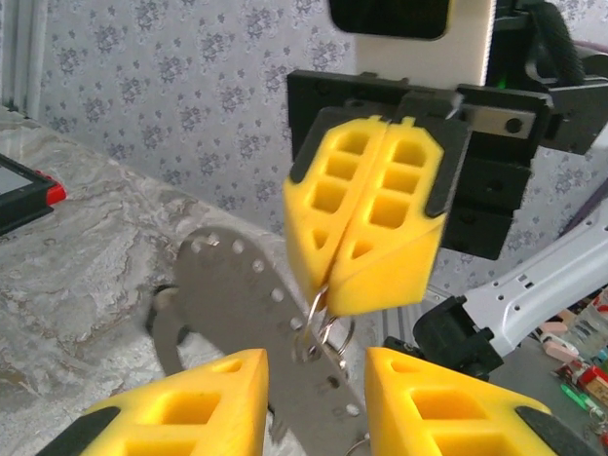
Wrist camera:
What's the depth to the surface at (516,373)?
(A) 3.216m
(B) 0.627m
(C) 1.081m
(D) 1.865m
(B)

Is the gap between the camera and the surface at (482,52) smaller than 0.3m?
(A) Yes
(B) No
(A)

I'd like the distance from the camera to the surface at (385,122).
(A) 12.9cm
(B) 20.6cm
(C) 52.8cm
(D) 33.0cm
(A)

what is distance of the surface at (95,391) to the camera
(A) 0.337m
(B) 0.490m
(A)

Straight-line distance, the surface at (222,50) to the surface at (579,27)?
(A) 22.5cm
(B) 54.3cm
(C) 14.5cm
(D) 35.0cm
(B)

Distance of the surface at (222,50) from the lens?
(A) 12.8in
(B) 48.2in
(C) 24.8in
(C)

